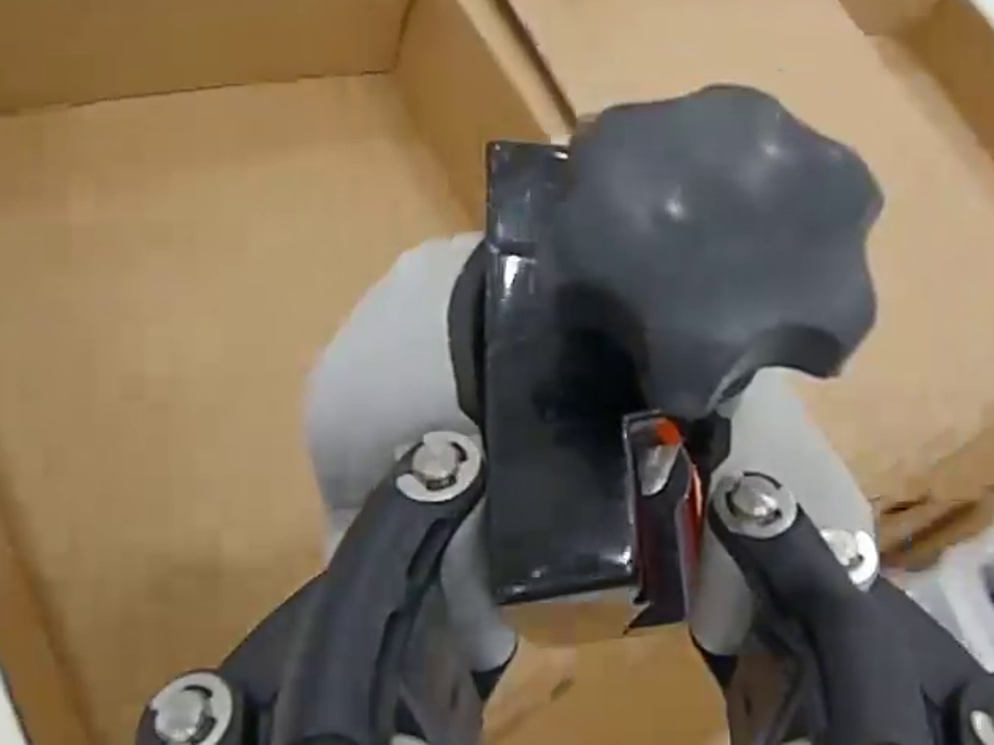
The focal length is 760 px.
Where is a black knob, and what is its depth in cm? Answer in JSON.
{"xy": [708, 238], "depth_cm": 6.8}
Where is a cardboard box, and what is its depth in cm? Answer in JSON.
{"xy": [124, 185], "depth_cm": 28.7}
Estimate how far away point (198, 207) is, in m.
0.30
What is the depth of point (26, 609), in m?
0.20
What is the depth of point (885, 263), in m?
0.40
